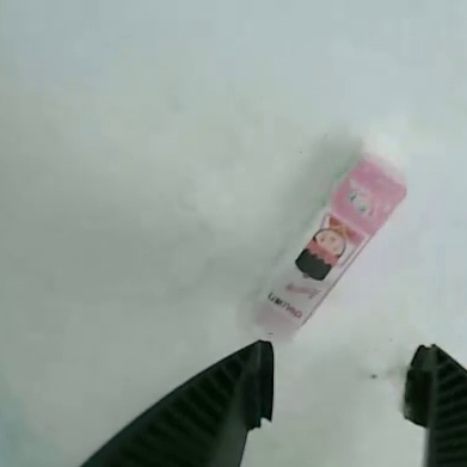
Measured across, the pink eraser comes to 0.7 in.
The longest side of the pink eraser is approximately 2.8 in.
